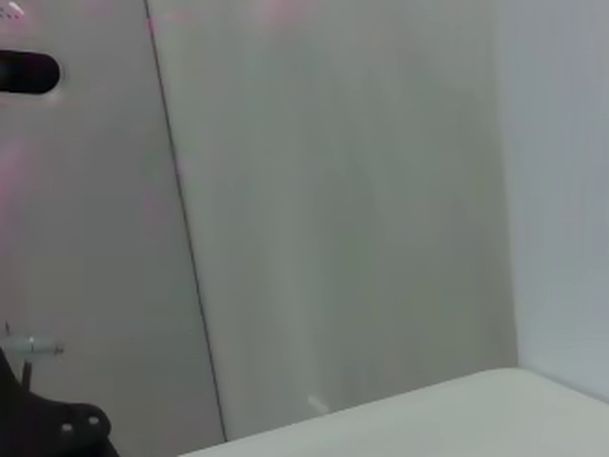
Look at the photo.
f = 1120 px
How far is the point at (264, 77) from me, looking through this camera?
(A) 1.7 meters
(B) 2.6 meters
(A)
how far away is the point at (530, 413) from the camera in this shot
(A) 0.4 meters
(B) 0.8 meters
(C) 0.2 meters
(B)
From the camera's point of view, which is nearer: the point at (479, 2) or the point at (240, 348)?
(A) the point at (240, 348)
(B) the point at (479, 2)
(B)
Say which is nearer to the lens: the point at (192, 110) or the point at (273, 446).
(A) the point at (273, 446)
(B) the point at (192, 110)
(A)
